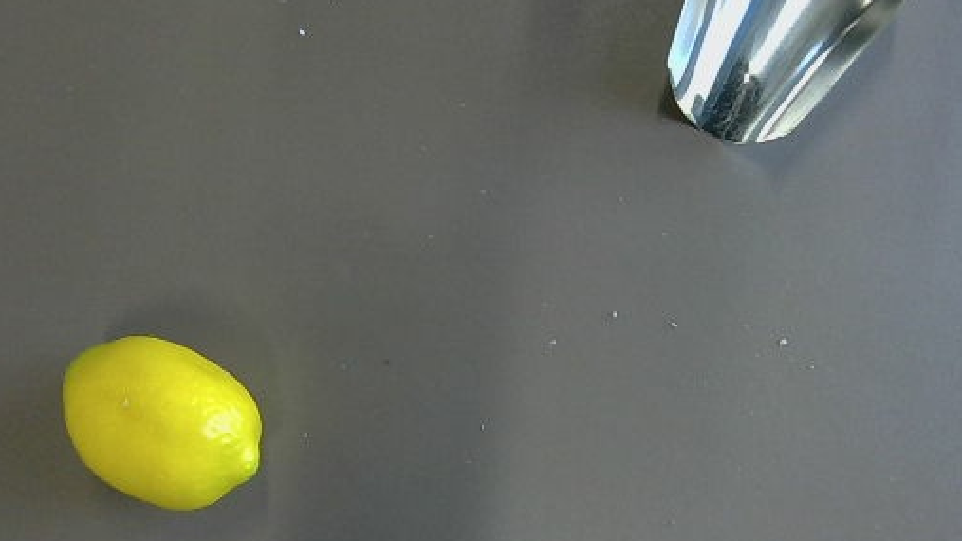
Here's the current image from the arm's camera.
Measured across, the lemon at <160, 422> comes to 3.3 inches.
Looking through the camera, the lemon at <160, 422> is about 14.0 inches away.
